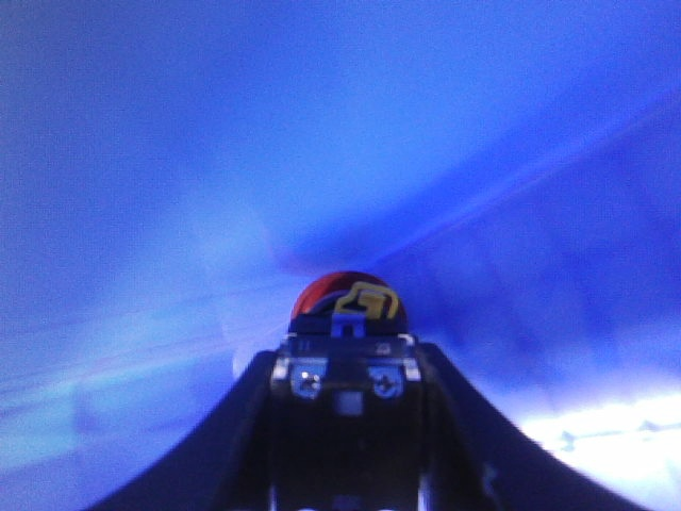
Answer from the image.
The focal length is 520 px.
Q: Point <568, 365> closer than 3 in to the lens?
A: nope
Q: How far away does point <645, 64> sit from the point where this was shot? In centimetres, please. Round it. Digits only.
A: 10
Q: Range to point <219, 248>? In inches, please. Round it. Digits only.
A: 5
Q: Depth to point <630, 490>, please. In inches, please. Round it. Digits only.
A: 5
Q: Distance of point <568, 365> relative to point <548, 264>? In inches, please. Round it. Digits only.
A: 1
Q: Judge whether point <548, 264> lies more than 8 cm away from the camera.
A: yep
